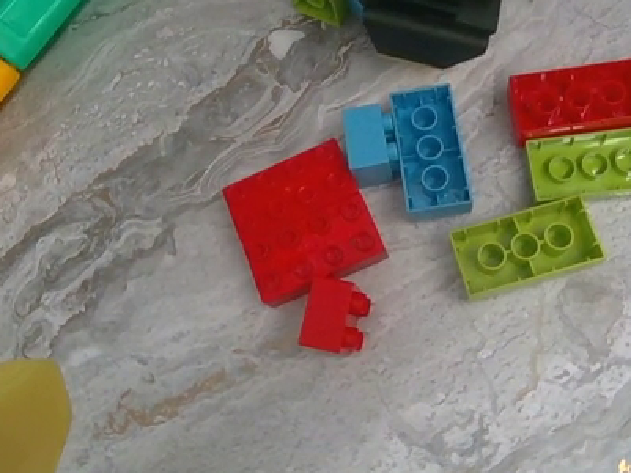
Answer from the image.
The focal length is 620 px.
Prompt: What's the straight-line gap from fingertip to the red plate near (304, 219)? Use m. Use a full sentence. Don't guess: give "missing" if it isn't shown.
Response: Right now, the red plate near (304, 219) is 0.212 meters from the gripper tips.

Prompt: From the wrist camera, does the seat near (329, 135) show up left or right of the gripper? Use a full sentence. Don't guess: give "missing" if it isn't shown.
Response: missing

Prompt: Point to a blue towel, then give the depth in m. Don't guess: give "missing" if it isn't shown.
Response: missing

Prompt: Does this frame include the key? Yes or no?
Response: no

